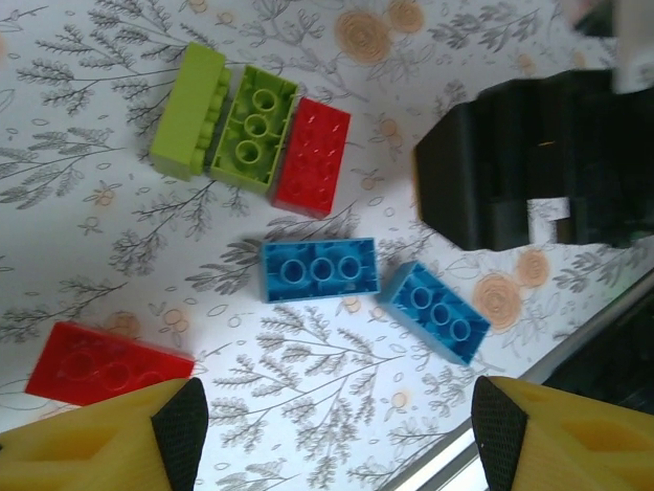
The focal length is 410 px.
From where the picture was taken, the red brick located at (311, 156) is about 232mm away.
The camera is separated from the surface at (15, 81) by 209mm.
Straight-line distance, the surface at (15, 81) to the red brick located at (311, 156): 157mm.
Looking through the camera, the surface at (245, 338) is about 225mm away.
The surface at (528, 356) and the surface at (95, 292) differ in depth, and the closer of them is the surface at (95, 292).
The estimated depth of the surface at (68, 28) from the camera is 220mm.
